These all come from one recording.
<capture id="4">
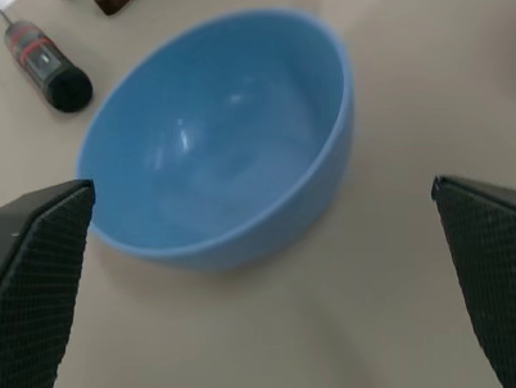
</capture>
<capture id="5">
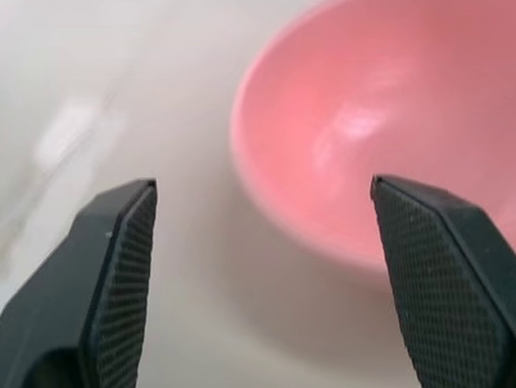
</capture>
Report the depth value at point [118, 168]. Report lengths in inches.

10.8 in.

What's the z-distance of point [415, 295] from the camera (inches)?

3.4 in.

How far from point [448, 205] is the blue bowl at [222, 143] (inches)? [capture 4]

7.1 in.

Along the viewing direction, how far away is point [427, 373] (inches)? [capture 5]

3.3 in.

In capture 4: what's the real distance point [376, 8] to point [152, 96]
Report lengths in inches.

5.3 in.

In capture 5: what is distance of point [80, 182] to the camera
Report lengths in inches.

10.9 in.

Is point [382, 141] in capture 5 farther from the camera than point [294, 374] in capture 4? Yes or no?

Yes.

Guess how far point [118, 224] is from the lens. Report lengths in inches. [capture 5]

3.0 in.

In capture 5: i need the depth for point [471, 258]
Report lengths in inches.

2.7 in.

